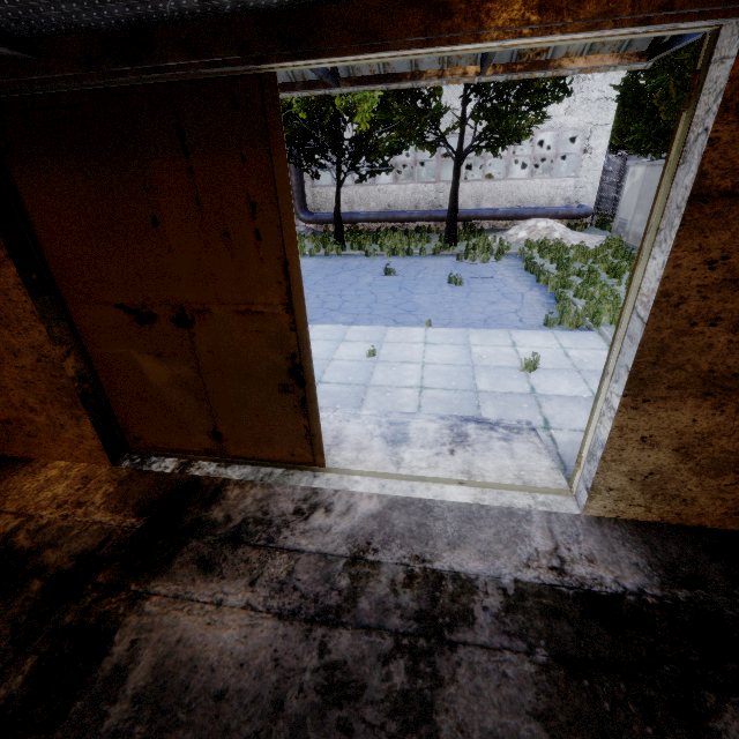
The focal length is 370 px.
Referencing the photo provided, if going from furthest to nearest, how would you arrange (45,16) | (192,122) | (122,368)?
(122,368)
(192,122)
(45,16)

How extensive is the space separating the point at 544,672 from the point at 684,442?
2225 mm

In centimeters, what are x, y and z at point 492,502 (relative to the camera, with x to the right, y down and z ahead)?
(133, 144, 399)

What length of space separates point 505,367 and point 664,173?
504 centimetres

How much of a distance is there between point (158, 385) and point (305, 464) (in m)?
1.97

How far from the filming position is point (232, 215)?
3256 mm

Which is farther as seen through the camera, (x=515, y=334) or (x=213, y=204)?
(x=515, y=334)

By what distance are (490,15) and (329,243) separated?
17343mm

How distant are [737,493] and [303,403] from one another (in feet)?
13.9

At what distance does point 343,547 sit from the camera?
11.8 ft

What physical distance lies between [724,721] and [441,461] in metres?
2.92

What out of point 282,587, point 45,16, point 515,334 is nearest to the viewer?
point 45,16

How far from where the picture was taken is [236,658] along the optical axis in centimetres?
280

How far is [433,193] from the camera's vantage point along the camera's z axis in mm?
23016

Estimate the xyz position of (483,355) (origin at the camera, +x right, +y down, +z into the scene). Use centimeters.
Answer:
(246, -31, 798)

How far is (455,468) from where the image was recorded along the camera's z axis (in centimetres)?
455

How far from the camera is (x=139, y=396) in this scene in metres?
4.49

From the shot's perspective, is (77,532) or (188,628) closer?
(188,628)

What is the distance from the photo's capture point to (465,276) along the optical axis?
1364 centimetres

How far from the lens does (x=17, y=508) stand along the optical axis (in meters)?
4.18

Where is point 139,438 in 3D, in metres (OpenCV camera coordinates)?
(-3.02, 0.90, 4.85)

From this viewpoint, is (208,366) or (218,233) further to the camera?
(208,366)

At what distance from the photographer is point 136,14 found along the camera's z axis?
1982mm
